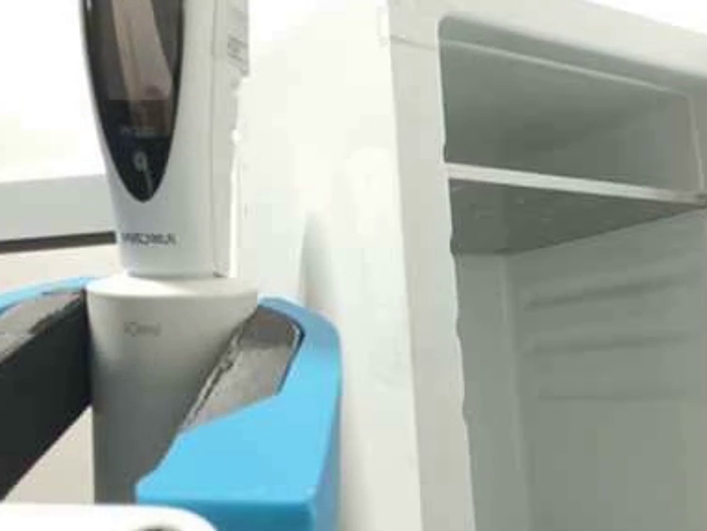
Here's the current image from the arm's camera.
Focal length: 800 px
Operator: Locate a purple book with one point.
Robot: no purple book in this image
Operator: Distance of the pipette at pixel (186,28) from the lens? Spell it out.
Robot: twelve centimetres
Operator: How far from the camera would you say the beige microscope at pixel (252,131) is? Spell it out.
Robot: no beige microscope in this image
